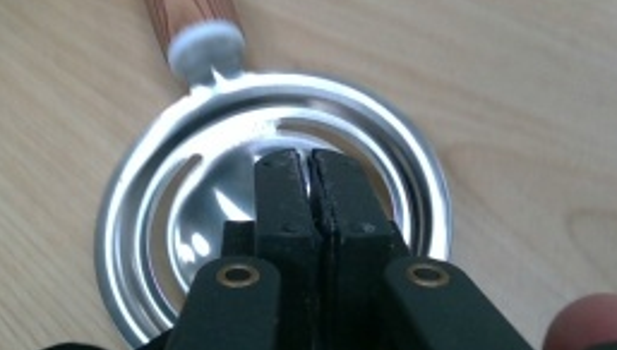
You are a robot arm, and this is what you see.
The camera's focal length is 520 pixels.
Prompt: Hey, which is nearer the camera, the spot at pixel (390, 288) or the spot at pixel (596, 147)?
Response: spot at pixel (390, 288)

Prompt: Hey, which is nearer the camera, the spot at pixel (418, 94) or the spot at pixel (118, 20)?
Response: spot at pixel (418, 94)

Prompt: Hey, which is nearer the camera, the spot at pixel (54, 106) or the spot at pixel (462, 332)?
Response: spot at pixel (462, 332)

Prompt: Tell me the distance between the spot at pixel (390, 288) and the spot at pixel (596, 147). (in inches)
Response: 3.0

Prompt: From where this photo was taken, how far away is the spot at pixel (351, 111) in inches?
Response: 4.5

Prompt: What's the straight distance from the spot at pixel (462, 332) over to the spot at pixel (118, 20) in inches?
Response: 5.5

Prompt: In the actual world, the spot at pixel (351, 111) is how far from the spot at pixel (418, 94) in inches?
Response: 1.0

